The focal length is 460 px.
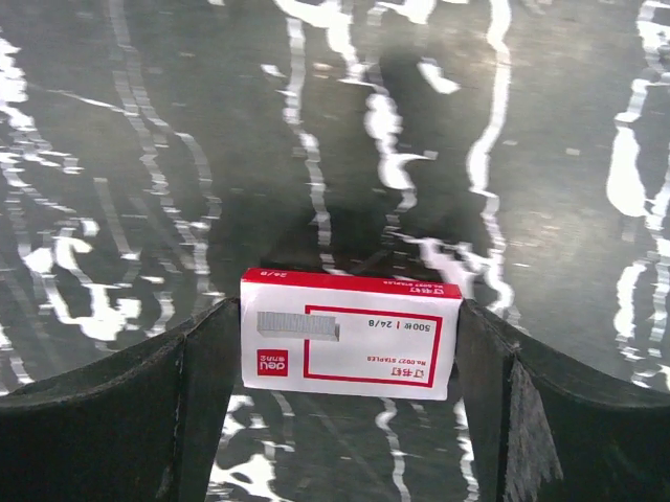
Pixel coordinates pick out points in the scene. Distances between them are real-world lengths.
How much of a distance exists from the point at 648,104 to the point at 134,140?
0.504 feet

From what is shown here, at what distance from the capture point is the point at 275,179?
144 millimetres

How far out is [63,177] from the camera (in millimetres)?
154

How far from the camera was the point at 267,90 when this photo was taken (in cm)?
13.6

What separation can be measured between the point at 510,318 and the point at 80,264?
0.488 ft

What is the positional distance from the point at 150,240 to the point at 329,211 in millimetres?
62

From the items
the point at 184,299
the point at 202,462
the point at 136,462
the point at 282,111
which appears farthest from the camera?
the point at 184,299

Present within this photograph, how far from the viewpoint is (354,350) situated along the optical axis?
14.2 centimetres

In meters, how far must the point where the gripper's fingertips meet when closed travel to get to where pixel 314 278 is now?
0.02

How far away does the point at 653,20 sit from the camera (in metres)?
0.12

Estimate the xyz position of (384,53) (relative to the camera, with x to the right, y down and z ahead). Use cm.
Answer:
(1.4, -5.6, 12.8)

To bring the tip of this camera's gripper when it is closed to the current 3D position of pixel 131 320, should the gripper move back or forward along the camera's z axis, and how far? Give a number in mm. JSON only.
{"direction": "forward", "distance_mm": 19}

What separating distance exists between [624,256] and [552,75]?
61 mm

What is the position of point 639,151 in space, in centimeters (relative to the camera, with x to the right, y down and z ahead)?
(8.9, -2.9, 12.6)

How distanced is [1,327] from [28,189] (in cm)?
5.7

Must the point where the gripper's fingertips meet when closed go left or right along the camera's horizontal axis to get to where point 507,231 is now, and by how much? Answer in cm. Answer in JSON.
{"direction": "right", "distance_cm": 5.0}

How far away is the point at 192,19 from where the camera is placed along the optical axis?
0.13m

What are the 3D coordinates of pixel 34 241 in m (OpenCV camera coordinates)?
(-0.103, -0.003, 0.163)

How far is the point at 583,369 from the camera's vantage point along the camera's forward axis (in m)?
0.08

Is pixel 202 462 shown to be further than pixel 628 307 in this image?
No

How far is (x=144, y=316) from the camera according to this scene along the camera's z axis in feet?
0.55

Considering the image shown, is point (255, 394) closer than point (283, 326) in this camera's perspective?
No

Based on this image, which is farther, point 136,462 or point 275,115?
point 275,115

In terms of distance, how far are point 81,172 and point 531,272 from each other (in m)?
0.15

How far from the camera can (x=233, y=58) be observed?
0.441ft

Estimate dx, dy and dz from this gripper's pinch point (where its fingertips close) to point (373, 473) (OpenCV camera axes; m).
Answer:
(0.011, 0.068, 0.027)

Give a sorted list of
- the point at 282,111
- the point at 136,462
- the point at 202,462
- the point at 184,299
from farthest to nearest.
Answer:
the point at 184,299 → the point at 282,111 → the point at 202,462 → the point at 136,462
